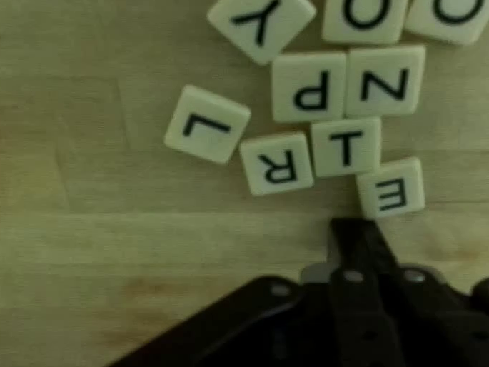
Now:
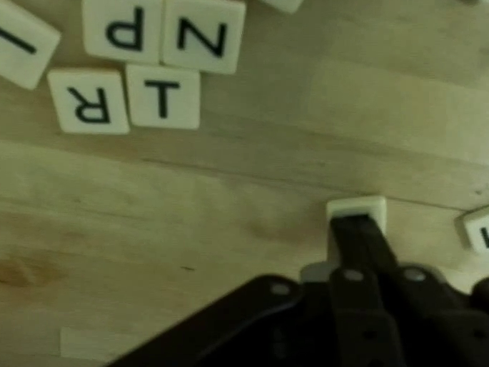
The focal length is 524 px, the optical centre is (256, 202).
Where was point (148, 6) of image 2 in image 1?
[333, 67]
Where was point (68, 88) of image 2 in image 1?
[258, 156]
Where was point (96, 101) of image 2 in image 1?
[284, 162]
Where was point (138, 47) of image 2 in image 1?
[323, 106]
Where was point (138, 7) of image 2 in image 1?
[323, 71]
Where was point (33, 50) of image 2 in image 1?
[228, 128]
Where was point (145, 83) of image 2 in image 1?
[329, 137]
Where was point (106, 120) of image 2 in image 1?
[293, 177]
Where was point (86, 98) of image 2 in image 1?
[274, 162]
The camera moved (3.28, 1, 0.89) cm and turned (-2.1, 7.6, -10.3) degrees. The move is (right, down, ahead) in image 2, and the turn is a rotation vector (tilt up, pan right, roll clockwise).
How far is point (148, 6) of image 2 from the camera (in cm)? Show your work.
Match in image 1: (333, 67)
Lens distortion: small
With the camera's turn undone = (333, 67) rotated by (2.1, -7.6, 10.3) degrees = (288, 58)
Shift in x = 288 − 148 = 140 px
Pixels from centre = 288 − 256 = 32 px
Depth = (focal length × move right − pixels from centre × move ahead) ÷ shift = (524 × 3.28 − 32 × 0.89) ÷ 140 = (1718.72 − 28.48) ÷ 140 = 1690.24 ÷ 140 = 12.1 cm
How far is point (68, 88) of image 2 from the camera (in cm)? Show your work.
Match in image 1: (258, 156)
Lens distortion: small
With the camera's turn undone = (258, 156) rotated by (2.1, -7.6, 10.3) degrees = (198, 131)
Shift in x = 198 − 68 = 130 px
Pixels from centre = 198 − 256 = -58 px
Depth = (focal length × move right − pixels from centre × move ahead) ÷ shift = (524 × 3.28 − (-58) × 0.89) ÷ 130 = (1718.72 − (-51.62)) ÷ 130 = 1770.34 ÷ 130 = 13.6 cm
